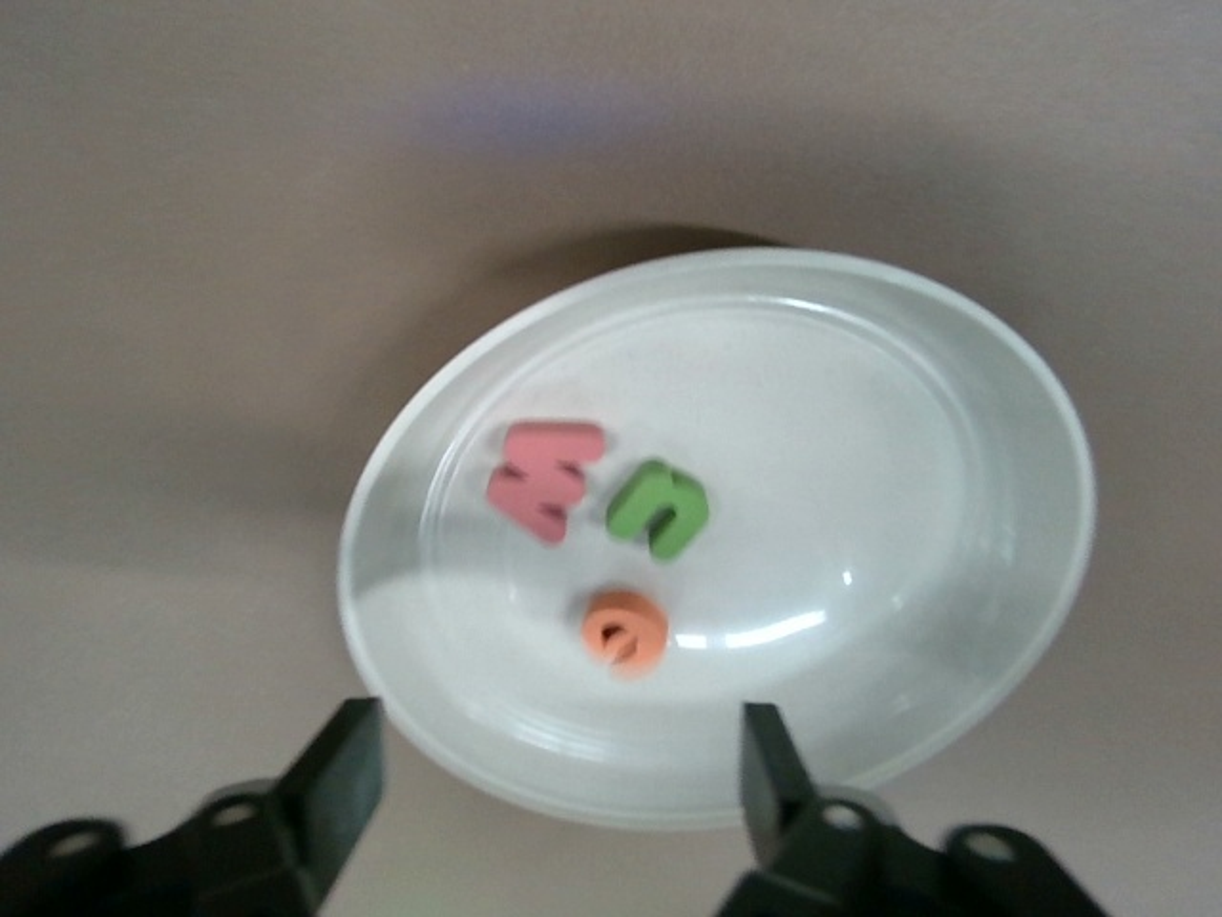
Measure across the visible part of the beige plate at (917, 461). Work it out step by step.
True size ~ 19.2 cm
Edge pixels: (345, 631), (1087, 443)
Size in pixels = sqrt((1087 - 345)**2 + (631 - 443)**2) = 765 px
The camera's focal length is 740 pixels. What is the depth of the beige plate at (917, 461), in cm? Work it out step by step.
Depth = focal length * true size / size in pixels = 740 * 19.2 / 765 = 18.6 cm
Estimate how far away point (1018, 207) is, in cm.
17.4
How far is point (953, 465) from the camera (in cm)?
20.4
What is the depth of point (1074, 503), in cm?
19.1
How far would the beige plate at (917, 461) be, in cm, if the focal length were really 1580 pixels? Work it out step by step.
Depth = focal length * true size / size in pixels = 1580 * 19.2 / 765 = 39.7 cm
